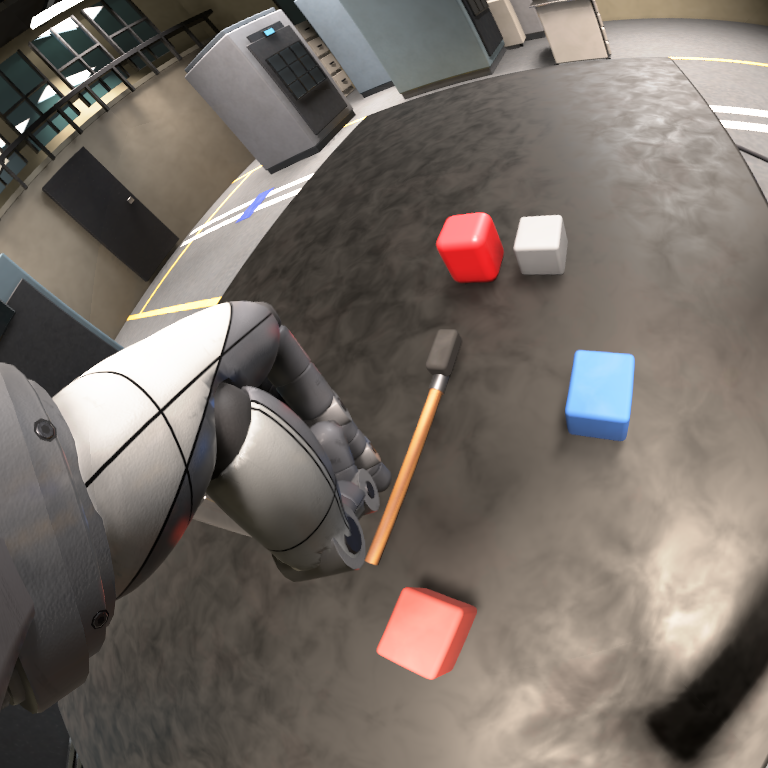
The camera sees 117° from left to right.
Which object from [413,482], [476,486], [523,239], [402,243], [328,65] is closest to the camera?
[476,486]

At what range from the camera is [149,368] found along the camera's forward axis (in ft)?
0.216

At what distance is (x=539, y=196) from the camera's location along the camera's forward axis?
0.574 m

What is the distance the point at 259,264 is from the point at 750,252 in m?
1.100

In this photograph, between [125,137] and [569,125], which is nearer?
[569,125]

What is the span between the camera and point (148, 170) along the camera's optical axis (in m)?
5.081

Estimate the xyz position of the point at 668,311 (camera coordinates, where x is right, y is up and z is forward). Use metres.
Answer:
(0.345, 0.088, 0.362)

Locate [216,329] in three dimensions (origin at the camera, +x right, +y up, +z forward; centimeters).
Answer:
(-4.4, 1.4, 9.3)

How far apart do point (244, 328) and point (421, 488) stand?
13.96 inches

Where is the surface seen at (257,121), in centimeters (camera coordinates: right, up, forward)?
(-173.6, 360.3, 411.0)

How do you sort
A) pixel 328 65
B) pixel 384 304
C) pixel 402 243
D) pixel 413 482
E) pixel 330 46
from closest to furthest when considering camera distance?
pixel 413 482, pixel 384 304, pixel 402 243, pixel 330 46, pixel 328 65

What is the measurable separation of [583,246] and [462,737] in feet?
2.059

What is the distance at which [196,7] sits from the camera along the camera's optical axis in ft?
15.940

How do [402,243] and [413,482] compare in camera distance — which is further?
[402,243]

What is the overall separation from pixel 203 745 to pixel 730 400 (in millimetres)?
835

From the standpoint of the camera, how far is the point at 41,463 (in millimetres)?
36

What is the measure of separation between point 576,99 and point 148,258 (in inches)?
262.36

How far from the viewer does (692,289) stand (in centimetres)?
35.4

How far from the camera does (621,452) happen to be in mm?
325

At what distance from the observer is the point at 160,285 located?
506.5 cm

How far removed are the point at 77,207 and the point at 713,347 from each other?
7.061 m

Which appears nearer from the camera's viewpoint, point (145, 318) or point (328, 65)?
point (145, 318)

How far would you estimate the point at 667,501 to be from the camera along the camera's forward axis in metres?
0.276
